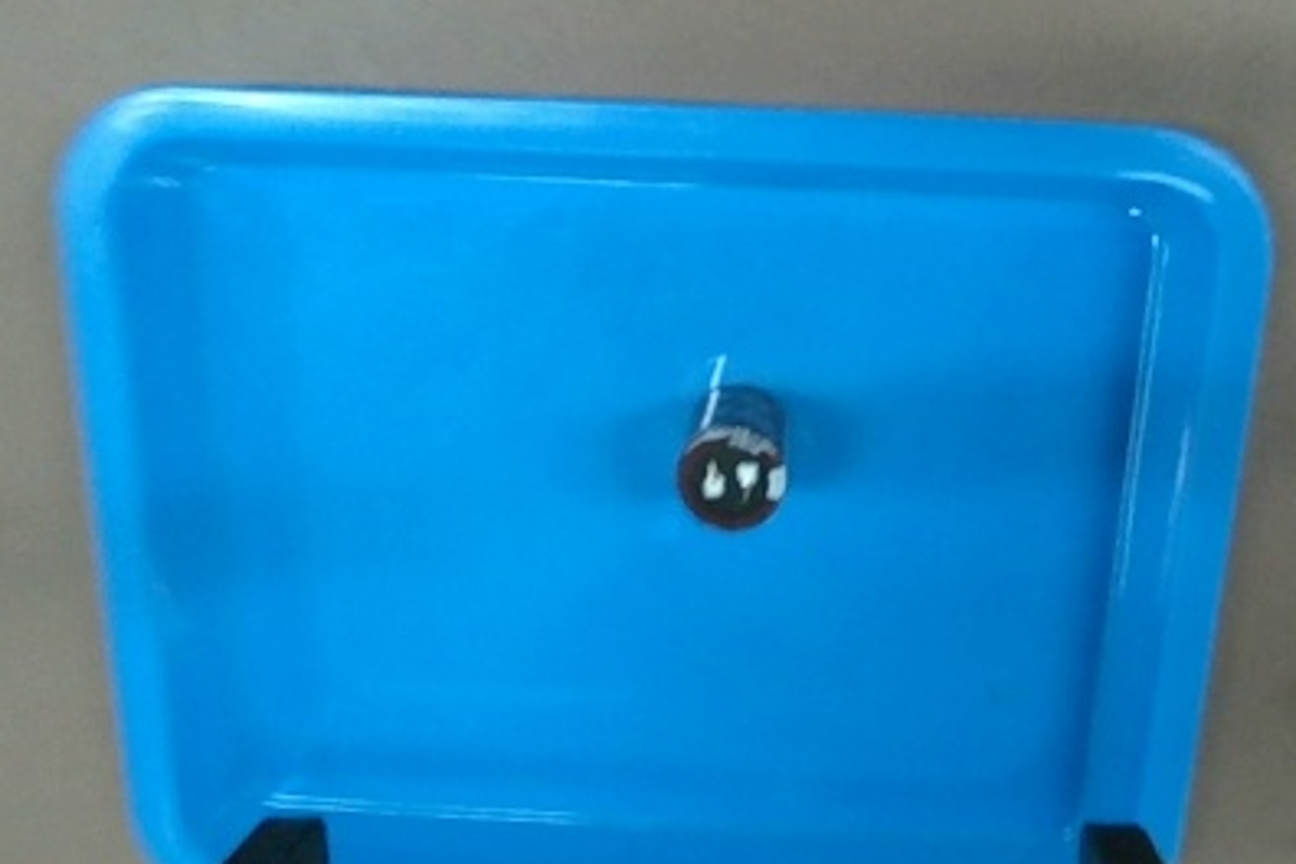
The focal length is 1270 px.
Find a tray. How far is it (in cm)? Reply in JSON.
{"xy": [656, 126], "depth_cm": 33.5}
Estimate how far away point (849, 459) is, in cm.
39.3
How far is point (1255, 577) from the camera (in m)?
0.405
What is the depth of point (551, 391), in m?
0.387
